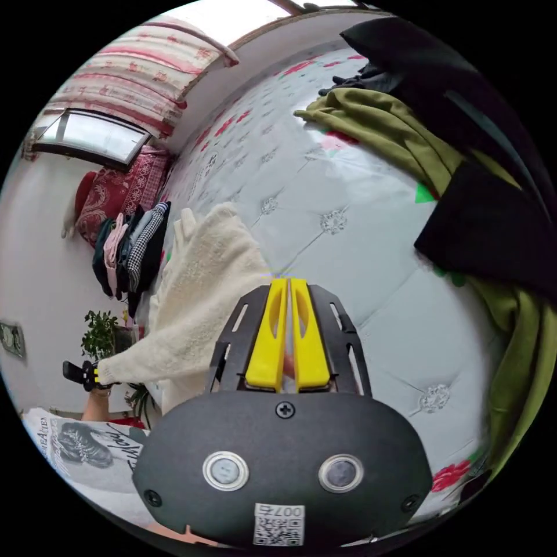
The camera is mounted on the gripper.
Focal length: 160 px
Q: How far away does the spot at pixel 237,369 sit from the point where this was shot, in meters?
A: 0.063
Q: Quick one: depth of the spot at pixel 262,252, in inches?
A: 9.0
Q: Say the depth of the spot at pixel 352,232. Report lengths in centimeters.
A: 16.1
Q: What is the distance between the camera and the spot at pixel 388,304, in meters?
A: 0.130
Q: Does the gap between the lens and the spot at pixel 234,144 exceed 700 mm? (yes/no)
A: No
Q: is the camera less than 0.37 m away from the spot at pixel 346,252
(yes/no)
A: Yes
